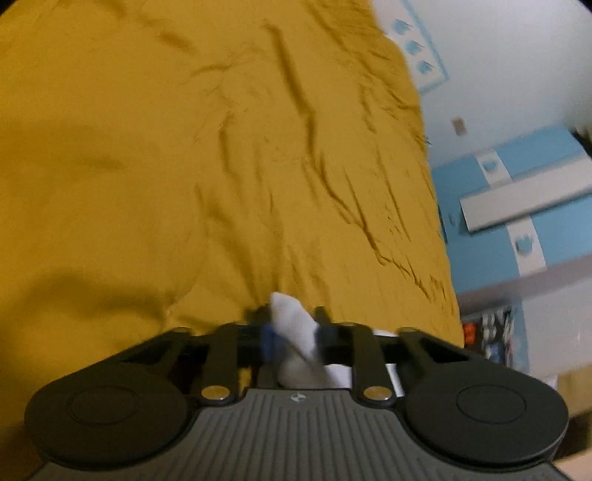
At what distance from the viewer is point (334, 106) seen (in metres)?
0.401

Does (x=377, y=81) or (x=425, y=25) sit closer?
(x=377, y=81)

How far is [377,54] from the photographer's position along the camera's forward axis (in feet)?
3.356

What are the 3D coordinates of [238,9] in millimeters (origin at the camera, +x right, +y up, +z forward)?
(-74, 302, 254)

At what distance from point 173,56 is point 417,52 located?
73.31 inches

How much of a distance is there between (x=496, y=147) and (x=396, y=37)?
1.295 meters

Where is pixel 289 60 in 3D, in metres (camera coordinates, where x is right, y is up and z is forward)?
(-0.009, 0.243, 0.307)

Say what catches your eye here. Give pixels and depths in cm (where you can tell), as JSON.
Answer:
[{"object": "mustard-yellow bedsheet", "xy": [184, 166], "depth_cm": 12.9}, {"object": "small white garment", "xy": [294, 321]}]

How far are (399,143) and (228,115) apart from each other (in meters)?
0.739

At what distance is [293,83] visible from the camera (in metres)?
0.298

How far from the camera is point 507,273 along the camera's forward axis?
138.5 centimetres

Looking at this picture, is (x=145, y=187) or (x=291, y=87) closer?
(x=145, y=187)

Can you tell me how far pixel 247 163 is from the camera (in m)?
0.182

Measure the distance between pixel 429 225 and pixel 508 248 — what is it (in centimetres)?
125.5

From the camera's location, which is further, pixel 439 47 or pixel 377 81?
pixel 439 47

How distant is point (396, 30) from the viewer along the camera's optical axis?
1253mm

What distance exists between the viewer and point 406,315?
36.7 centimetres

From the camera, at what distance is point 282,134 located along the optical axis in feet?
0.797
